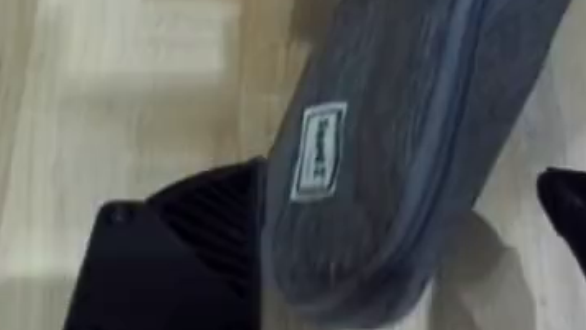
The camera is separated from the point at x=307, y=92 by 24 centimeters.
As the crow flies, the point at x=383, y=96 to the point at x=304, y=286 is 7 centimeters.
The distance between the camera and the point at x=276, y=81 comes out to 27 centimeters.
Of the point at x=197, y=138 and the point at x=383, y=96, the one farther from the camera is the point at x=197, y=138.
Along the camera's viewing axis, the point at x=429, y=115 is 18 centimeters out.
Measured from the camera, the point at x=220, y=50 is 27 centimeters away.
